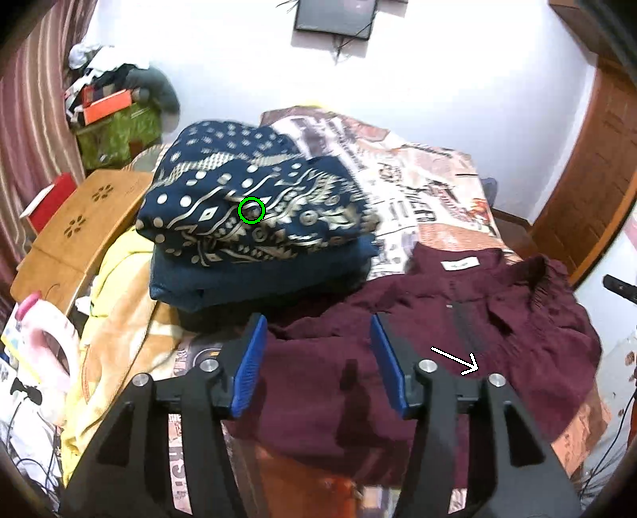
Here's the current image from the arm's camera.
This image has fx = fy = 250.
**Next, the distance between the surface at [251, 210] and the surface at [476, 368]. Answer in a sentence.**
The actual distance between the surface at [251, 210] and the surface at [476, 368] is close to 27.7 cm.

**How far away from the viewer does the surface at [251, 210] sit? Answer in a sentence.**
Looking through the camera, the surface at [251, 210] is about 17.1 cm away.

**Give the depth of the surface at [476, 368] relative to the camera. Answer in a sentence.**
The surface at [476, 368] has a depth from the camera of 20.9 cm.

